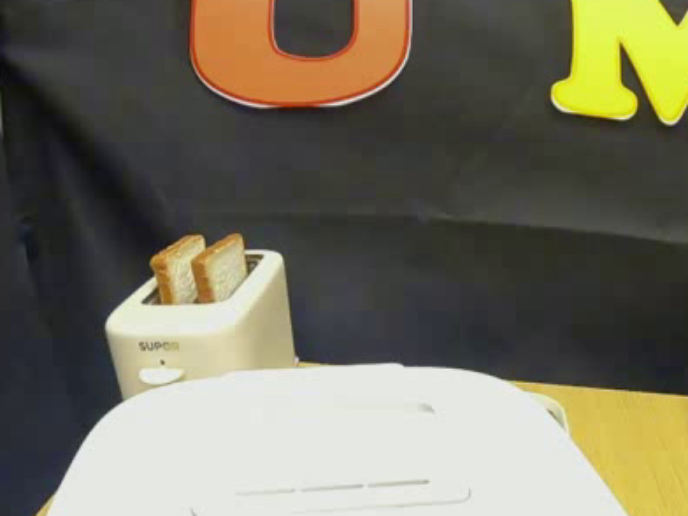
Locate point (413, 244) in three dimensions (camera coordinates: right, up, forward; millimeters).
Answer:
(83, 20, 673)

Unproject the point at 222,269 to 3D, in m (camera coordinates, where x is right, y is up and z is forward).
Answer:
(-0.110, -0.009, 0.500)

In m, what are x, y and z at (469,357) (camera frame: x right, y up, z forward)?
(0.162, -0.140, 0.696)

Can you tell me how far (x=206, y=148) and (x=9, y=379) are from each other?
17.28 inches

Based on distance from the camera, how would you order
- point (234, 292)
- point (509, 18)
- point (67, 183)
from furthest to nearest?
point (67, 183) → point (509, 18) → point (234, 292)

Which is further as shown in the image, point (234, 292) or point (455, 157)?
point (455, 157)

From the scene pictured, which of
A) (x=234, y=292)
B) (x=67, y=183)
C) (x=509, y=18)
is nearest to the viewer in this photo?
(x=234, y=292)

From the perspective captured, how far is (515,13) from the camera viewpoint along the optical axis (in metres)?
0.603

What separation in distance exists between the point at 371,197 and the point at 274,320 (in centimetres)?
21.7

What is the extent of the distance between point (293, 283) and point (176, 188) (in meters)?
0.201

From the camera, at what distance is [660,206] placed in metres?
0.622

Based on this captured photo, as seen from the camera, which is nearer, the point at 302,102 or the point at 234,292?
the point at 234,292

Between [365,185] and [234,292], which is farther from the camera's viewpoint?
[365,185]

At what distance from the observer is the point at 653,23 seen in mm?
573

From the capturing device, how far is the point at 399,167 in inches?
25.87

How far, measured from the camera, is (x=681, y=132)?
0.599m

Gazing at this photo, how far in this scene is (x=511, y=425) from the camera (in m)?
0.235

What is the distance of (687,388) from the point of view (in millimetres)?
662

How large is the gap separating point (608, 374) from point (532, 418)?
0.516 meters

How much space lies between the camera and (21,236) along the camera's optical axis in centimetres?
67.8

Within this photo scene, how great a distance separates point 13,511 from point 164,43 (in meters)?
0.764

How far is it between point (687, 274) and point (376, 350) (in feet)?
1.393

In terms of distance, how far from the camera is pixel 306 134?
2.156 feet
